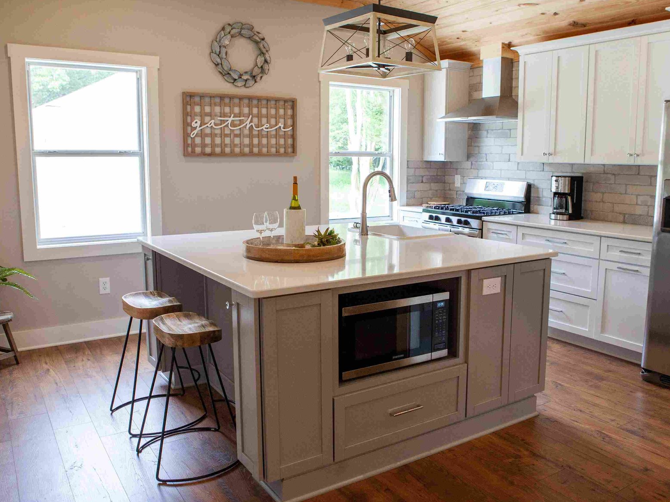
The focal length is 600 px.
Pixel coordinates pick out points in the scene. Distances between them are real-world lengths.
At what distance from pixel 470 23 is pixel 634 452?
3777mm

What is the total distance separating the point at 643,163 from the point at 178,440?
138 inches

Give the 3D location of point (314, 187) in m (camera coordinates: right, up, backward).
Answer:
(-0.18, 0.58, -5.42)

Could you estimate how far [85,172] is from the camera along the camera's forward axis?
4.56m

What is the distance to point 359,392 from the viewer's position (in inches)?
100

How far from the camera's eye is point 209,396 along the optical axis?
3538 millimetres

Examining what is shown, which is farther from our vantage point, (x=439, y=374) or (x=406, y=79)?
(x=406, y=79)

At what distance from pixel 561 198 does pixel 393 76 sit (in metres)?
2.34

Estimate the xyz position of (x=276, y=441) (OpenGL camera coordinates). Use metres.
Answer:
(-0.23, -0.74, -2.36)

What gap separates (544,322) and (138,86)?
340cm

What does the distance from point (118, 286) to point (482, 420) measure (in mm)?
2960

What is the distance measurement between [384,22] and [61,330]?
3.27 meters

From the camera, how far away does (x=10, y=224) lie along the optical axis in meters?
4.26

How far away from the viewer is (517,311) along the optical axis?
3016 millimetres

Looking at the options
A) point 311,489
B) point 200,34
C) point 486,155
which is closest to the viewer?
point 311,489

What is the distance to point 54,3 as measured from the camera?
4.17 m

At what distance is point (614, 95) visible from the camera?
4.26 m

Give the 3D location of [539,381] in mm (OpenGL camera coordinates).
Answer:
(1096, -699, -3195)

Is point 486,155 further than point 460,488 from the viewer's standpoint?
Yes

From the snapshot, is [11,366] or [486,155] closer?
[11,366]

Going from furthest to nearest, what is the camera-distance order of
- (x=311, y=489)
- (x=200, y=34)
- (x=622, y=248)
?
(x=200, y=34), (x=622, y=248), (x=311, y=489)

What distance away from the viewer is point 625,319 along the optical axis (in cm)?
397

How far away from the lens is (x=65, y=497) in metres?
2.49
